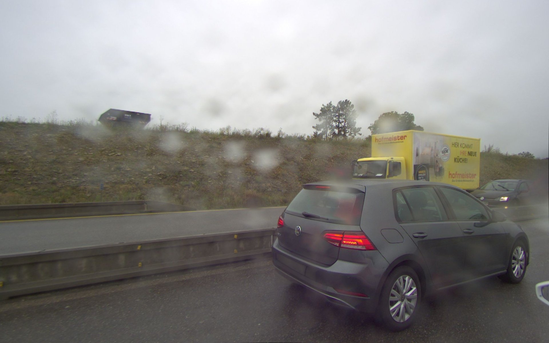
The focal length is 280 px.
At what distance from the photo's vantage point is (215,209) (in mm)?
11290

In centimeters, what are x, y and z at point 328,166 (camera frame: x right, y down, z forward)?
(506, -63, 2722)

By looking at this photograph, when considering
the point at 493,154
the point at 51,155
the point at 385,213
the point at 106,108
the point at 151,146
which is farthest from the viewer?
the point at 493,154

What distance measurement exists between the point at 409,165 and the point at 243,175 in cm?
1206

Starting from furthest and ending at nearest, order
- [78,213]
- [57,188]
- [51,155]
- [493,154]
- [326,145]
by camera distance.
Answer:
[493,154], [326,145], [51,155], [57,188], [78,213]

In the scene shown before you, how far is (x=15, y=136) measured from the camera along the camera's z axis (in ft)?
59.6

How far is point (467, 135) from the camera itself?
53.0 ft

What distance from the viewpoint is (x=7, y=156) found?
16115 mm

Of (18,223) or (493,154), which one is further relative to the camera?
(493,154)

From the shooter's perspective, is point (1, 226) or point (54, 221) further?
point (54, 221)

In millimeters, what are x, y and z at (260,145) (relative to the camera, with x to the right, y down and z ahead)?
(-1559, -2630, 27497)

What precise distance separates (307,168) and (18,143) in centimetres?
2083

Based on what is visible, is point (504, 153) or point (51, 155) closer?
point (51, 155)

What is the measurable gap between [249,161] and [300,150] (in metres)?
7.23

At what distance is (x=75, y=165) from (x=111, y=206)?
30.6 ft

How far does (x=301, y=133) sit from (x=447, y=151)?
19729 millimetres

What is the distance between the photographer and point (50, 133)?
1943cm

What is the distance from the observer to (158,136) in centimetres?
2363

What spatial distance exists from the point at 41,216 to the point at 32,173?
854cm

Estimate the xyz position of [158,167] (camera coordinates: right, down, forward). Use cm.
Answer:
(-821, -43, 1965)

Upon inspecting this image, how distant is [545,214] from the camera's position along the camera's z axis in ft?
33.5

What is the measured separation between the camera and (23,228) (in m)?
7.26

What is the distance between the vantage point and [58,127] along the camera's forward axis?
20.7m
